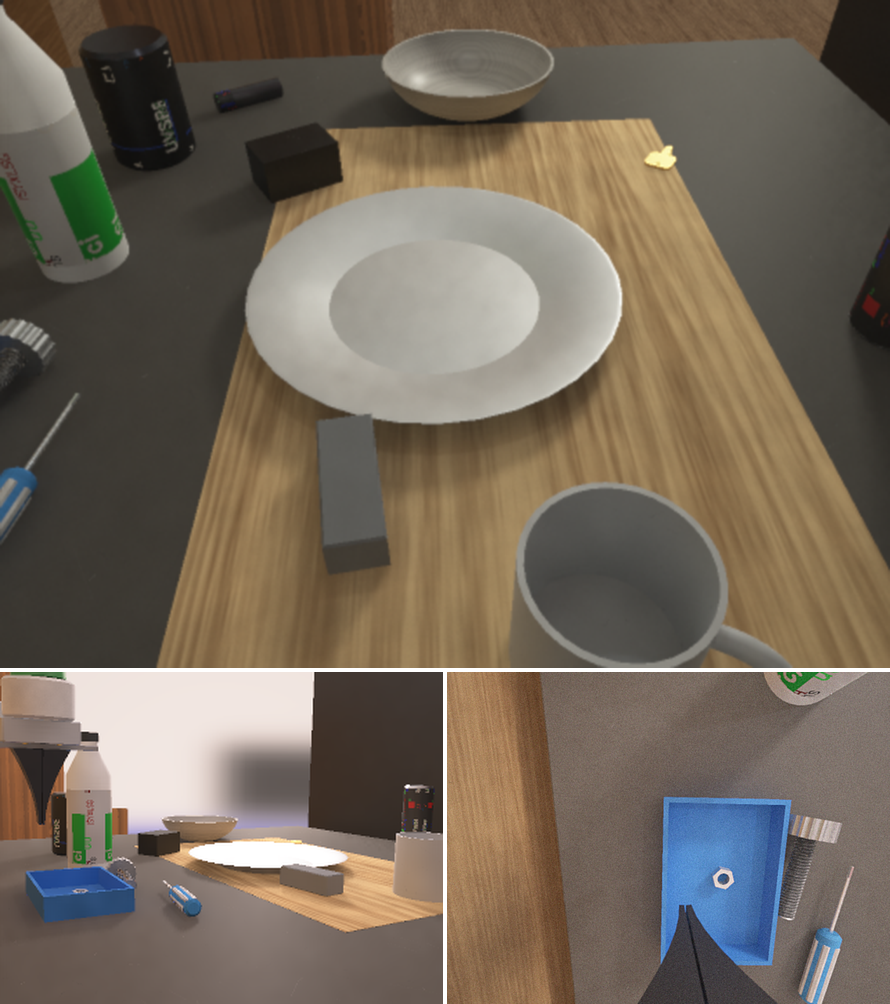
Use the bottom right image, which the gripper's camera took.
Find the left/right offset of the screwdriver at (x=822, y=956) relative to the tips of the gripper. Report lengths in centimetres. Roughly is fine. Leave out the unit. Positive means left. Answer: -13
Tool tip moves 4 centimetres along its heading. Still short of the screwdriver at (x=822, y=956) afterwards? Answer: Yes.
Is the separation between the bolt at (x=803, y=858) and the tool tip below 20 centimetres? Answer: Yes.
